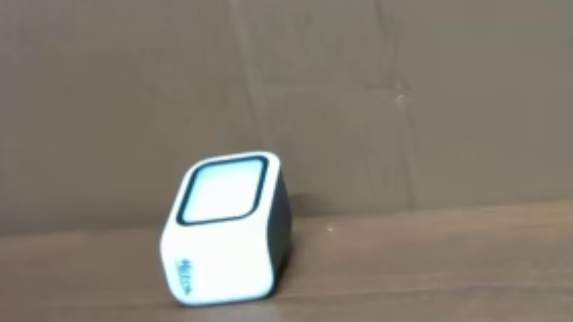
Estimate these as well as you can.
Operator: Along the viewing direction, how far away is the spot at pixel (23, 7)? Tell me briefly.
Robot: 74.5 cm.
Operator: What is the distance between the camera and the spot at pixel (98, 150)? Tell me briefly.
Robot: 78.1 cm or so.
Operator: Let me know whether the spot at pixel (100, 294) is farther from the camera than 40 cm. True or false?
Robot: True
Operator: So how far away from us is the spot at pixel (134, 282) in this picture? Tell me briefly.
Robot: I'd say 64.1 cm.
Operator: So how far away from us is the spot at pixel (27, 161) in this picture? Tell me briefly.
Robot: 82.6 cm, roughly.
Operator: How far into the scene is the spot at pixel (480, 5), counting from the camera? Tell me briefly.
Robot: It's roughly 55.9 cm from the lens.
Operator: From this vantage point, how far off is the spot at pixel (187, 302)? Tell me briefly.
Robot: Depth: 55.9 cm.
